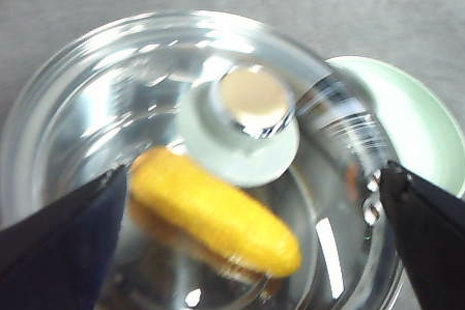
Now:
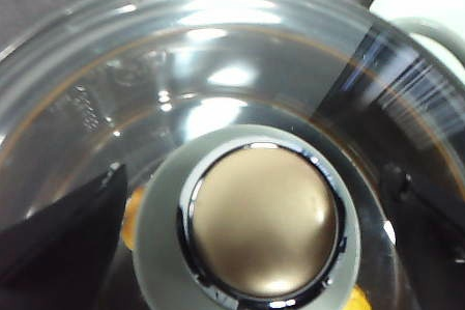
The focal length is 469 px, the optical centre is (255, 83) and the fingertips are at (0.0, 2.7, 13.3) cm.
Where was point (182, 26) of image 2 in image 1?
[195, 44]
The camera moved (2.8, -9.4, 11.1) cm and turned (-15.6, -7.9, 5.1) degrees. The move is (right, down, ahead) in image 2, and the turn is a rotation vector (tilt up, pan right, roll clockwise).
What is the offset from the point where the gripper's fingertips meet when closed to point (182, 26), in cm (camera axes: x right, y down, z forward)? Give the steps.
Same point in image 1: (195, 44)
Lens distortion: small
With the camera's turn undone = (195, 44) rotated by (15.6, 7.9, -5.1) degrees = (249, -87)
Parallax in y = -87 - 26 = -113 px
Pixels from centre = -87 - 83 = -170 px
Depth = (focal length * move down - pixels from centre * move ahead) / parallax = (469 * (-9.4) - (-170) * 11.1) / (-113) = (-4408.6 - (-1887)) / (-113) = -2521.6 / (-113) = 22.3 cm
Right of the camera = (x - centre x) * depth / focal length = (182 - 255) * 22.3 / 469 = -3.5 cm
Down from the camera = (y - centre y) * depth / focal length = (26 - 83) * 22.3 / 469 = -2.7 cm
From the fingertips = (right, down, depth) - fingertips = (-3.5, -2.7, 22.3) - (0.0, 2.7, 13.3) = (-3.5, -5.4, 9.0) cm
Would the fingertips close on that exact spot? no
